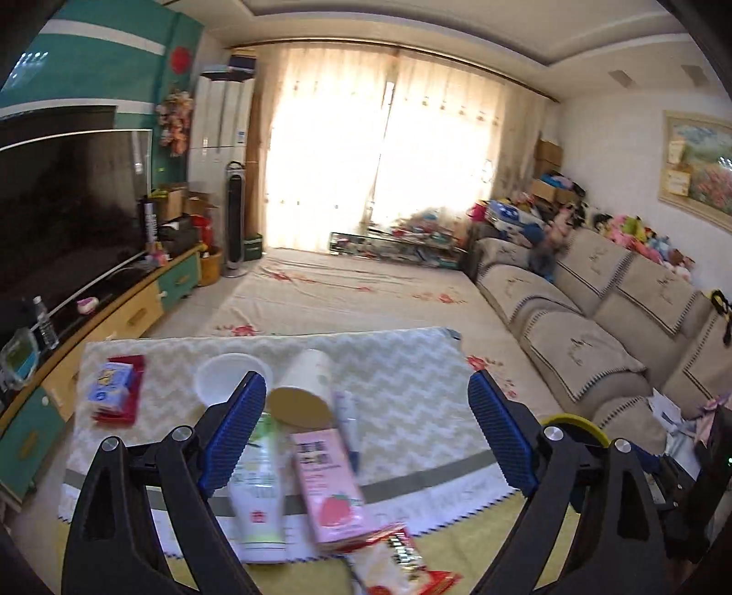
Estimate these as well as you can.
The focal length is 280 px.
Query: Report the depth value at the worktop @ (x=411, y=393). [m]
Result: 0.38
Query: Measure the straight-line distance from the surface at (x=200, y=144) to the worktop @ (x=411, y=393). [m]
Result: 2.46
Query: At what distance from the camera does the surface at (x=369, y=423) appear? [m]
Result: 0.32
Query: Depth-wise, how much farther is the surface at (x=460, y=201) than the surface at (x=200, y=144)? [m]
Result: 0.83
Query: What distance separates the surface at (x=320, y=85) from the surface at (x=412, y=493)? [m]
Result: 2.94
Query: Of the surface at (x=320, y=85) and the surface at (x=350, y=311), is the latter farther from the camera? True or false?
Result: false
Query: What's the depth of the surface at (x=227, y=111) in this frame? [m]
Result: 1.77
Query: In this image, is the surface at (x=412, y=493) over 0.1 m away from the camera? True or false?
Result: true
